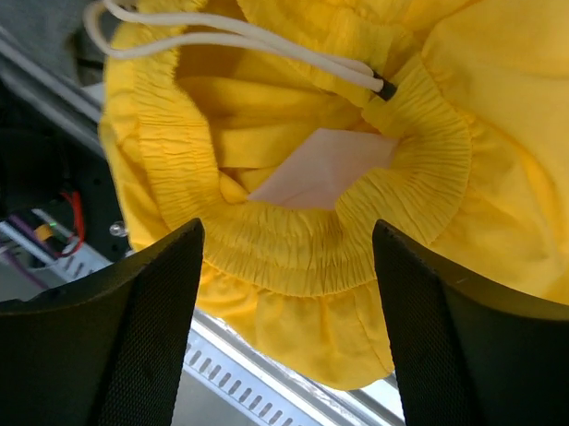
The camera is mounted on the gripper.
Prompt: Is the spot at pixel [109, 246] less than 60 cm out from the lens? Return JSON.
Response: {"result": true}

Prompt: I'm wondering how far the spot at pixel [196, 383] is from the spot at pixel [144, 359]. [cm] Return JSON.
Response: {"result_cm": 23.9}

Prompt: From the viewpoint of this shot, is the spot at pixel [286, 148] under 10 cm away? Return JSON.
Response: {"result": false}

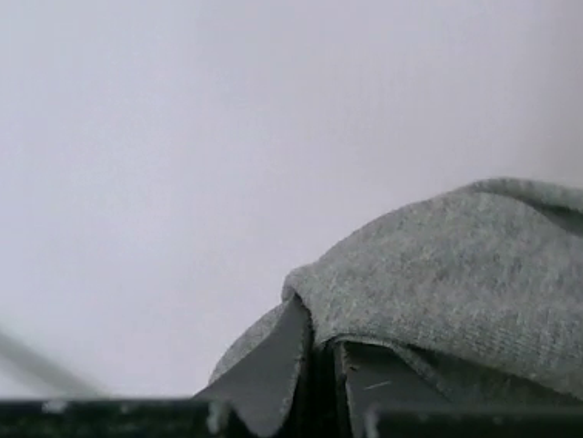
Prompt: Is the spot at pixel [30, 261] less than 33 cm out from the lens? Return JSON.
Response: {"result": false}

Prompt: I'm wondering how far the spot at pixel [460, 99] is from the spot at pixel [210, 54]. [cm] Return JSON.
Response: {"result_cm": 16.5}

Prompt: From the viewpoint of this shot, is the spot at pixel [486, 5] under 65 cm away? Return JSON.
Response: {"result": true}

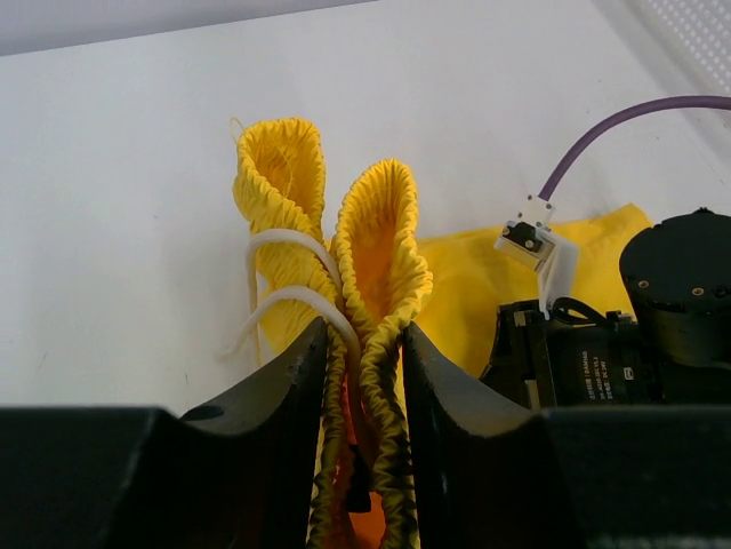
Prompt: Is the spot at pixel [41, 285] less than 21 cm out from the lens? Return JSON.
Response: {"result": false}

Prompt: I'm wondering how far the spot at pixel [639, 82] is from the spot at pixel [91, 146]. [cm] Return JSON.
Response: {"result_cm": 59.8}

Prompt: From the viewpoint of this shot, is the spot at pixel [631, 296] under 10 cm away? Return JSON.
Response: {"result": false}

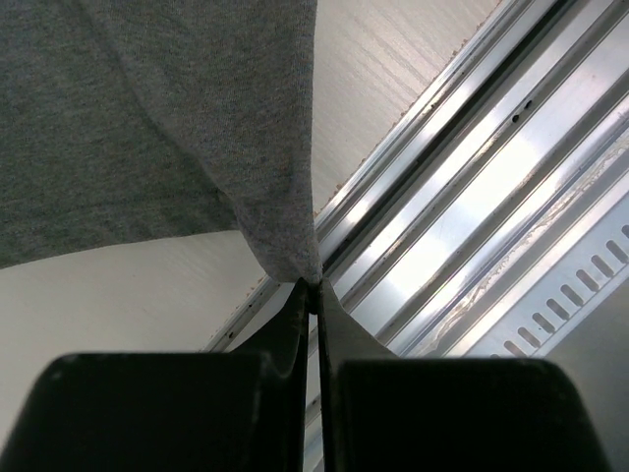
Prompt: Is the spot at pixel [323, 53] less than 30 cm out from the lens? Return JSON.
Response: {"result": true}

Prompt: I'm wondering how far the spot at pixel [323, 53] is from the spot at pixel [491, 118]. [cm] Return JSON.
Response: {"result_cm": 9.0}

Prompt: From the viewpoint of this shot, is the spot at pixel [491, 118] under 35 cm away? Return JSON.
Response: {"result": true}

